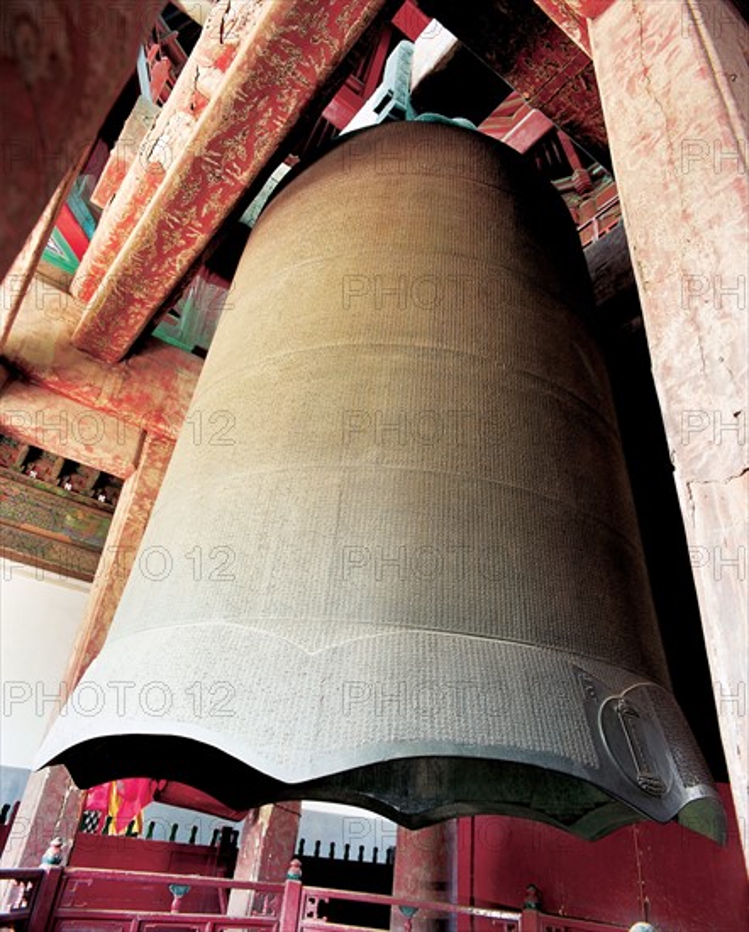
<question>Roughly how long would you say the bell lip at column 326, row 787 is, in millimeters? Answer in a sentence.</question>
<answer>The object referred to as the bell lip at column 326, row 787 is roughly 3283 mm long.</answer>
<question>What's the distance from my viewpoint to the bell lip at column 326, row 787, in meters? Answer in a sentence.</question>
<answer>The bell lip at column 326, row 787 is at a depth of 4.193 m.</answer>
